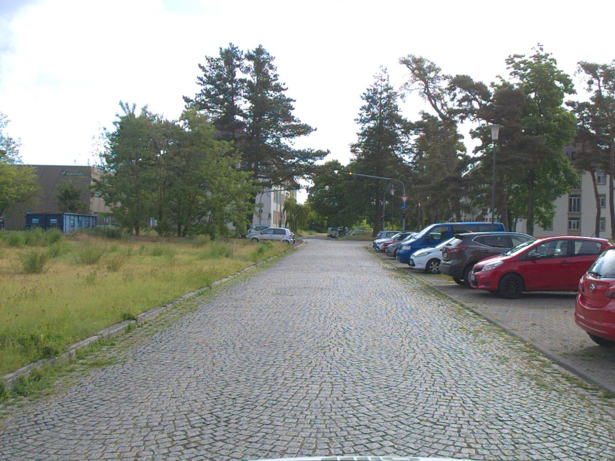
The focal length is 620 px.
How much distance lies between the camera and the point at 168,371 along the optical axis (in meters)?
7.09

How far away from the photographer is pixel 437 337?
9.24m

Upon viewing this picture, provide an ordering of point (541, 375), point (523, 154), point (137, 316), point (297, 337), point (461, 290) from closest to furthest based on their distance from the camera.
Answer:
1. point (541, 375)
2. point (297, 337)
3. point (137, 316)
4. point (461, 290)
5. point (523, 154)

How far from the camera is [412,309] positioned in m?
12.4

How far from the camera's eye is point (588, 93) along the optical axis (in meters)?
74.4

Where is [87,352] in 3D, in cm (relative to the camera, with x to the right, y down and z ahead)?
(-281, 149, 808)

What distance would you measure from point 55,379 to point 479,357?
5068 millimetres

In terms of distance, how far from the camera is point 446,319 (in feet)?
36.9

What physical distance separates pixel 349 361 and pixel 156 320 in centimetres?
494

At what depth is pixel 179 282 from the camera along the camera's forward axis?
52.4ft

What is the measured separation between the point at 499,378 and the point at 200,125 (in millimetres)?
45924

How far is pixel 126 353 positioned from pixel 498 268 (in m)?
9.75

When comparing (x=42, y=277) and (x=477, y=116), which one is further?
(x=477, y=116)

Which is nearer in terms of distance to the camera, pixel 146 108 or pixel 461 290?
pixel 461 290

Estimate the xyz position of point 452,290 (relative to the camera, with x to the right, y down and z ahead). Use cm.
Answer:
(418, 163, 1766)

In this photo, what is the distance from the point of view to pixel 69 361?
7.54 meters

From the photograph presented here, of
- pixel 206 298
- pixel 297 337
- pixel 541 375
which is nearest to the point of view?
pixel 541 375

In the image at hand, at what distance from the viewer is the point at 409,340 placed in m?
8.92

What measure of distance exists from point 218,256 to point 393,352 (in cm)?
1829

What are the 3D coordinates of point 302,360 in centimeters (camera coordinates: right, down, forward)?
(-6, 148, 743)

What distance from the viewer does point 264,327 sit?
9890mm

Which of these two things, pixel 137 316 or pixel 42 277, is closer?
pixel 137 316

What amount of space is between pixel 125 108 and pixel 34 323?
4358 centimetres
